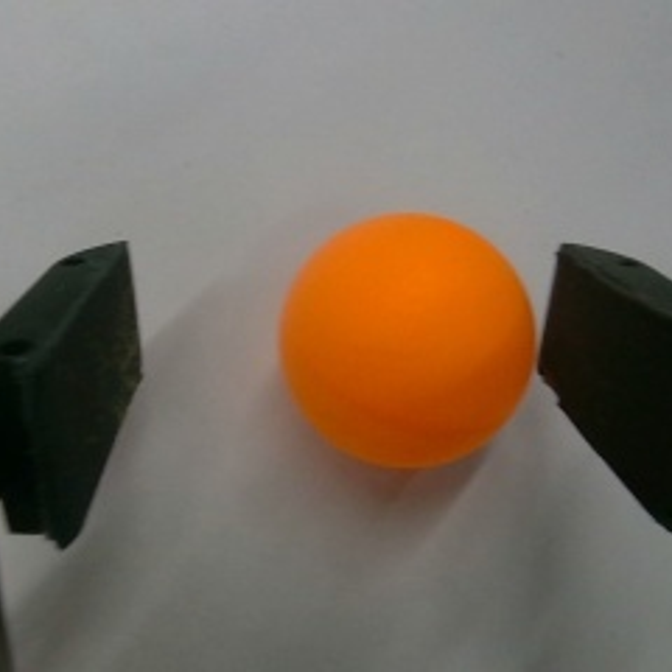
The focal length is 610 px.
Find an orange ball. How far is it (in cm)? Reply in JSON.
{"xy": [404, 340], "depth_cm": 7.9}
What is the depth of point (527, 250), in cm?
13.1
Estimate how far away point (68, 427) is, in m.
0.072
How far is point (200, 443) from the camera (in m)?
0.106
